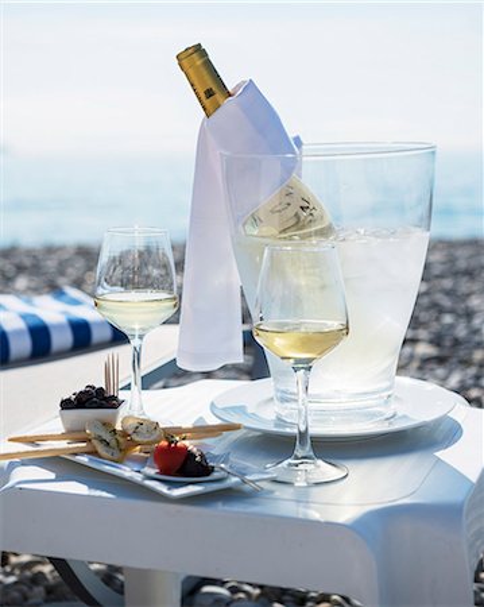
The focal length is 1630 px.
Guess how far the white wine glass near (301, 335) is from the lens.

By my estimate, the white wine glass near (301, 335) is 4.2 feet from the camera.

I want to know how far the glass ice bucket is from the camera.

The distance between the camera and the glass ice bucket comes out to 4.7 feet.

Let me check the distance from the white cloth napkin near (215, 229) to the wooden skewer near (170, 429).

The Euclidean distance from the white cloth napkin near (215, 229) to the wooden skewer near (170, 429) measures 0.7 feet.

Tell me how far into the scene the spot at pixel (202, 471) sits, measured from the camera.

In this image, the depth of the spot at pixel (202, 471) is roughly 4.4 feet.

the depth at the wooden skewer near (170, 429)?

The distance from the camera to the wooden skewer near (170, 429) is 4.7 feet.

